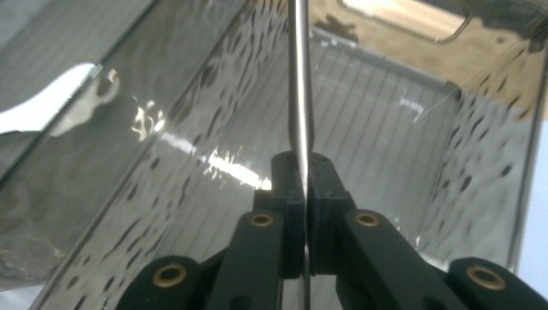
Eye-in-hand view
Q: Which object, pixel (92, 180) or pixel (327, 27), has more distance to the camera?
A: pixel (327, 27)
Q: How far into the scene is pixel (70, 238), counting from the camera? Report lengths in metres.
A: 0.163 meters
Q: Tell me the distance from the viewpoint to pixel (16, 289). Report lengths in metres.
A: 0.167 meters
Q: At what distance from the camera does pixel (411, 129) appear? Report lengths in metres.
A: 0.208 meters
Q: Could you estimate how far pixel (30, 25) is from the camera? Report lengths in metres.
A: 0.227 meters
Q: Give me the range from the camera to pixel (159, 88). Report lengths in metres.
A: 0.178 meters
